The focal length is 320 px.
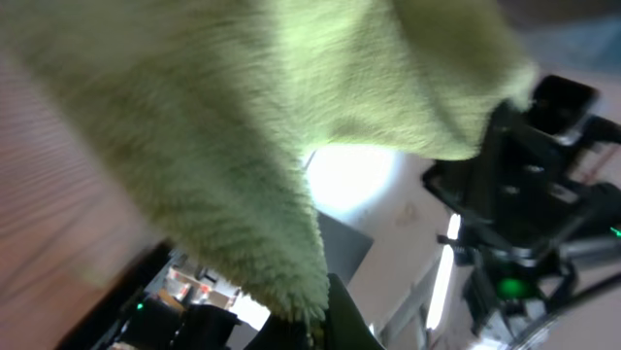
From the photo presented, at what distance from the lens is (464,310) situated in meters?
0.332

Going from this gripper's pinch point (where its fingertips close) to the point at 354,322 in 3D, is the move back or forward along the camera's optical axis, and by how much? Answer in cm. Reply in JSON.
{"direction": "back", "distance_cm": 3.1}

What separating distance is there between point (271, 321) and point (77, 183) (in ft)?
0.858

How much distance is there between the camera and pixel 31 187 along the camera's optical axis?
0.208 m

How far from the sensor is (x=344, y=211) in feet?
11.249

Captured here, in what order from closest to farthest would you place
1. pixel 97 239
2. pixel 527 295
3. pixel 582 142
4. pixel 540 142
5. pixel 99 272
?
pixel 540 142
pixel 582 142
pixel 527 295
pixel 97 239
pixel 99 272

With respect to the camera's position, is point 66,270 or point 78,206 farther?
point 66,270

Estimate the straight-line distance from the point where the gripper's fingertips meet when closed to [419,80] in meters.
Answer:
0.130

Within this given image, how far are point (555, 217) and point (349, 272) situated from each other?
3240 mm

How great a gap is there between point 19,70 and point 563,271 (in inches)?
16.28

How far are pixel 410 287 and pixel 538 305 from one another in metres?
3.133

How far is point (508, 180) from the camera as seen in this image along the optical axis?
0.661ft

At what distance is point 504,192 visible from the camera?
200mm

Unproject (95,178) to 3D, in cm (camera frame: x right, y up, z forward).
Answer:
(-18.9, -0.3, 27.2)

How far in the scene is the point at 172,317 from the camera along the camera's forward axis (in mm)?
435

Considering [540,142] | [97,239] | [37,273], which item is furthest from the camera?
[97,239]

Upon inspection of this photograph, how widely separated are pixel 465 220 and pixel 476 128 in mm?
72

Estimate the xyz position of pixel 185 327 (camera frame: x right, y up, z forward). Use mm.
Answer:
(-173, -205, 424)

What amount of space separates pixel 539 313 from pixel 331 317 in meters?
0.308

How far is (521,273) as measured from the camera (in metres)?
0.290

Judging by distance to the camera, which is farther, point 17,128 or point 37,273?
point 37,273

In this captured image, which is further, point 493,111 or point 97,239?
point 97,239

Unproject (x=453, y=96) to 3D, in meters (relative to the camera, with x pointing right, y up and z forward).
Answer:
(0.076, 0.043, 0.170)

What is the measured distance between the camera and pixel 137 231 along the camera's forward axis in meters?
0.414

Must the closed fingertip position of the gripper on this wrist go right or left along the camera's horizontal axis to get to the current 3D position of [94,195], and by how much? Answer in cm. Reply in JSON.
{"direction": "left", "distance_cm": 19.7}

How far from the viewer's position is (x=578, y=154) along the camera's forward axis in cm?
21.9

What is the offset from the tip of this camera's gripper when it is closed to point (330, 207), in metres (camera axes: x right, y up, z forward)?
(0.188, -0.317, 3.356)
